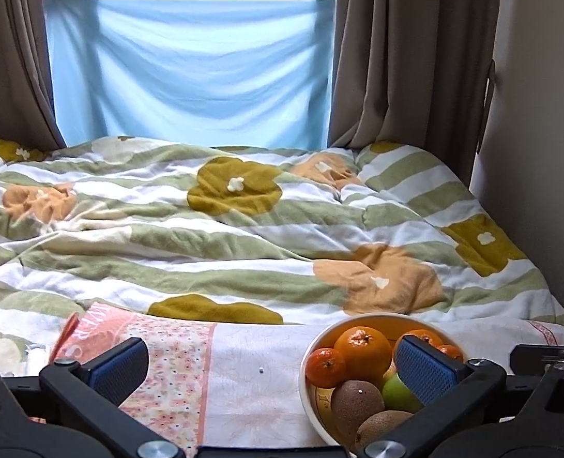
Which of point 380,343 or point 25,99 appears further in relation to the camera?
point 25,99

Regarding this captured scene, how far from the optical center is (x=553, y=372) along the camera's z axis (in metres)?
0.08

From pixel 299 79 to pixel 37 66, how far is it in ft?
3.47

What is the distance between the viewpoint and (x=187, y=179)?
3.542ft

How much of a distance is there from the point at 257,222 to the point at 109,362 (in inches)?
32.76

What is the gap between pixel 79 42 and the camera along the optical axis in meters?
1.29

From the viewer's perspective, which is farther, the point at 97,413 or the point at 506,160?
the point at 506,160

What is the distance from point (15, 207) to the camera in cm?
88.9

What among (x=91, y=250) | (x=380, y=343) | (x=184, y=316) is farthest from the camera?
(x=91, y=250)

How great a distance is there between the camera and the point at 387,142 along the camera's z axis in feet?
4.21

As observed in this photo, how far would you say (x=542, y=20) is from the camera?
3.023ft

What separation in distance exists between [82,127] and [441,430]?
1.73 metres

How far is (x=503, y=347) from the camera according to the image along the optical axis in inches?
16.92

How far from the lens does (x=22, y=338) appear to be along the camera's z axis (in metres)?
0.60

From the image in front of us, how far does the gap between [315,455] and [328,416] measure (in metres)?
0.31

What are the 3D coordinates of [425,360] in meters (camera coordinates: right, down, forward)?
(0.046, 0.041, 0.111)

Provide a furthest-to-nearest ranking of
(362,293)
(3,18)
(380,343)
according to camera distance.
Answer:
(3,18) > (362,293) > (380,343)

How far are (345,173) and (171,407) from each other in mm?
1019

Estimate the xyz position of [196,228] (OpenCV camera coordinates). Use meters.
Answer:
(-0.203, -0.003, 0.907)

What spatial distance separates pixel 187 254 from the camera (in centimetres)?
85.2

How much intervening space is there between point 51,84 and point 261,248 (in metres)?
1.17

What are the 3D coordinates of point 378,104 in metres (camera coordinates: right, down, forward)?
(0.326, -0.423, 1.229)

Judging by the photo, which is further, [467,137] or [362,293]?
[467,137]
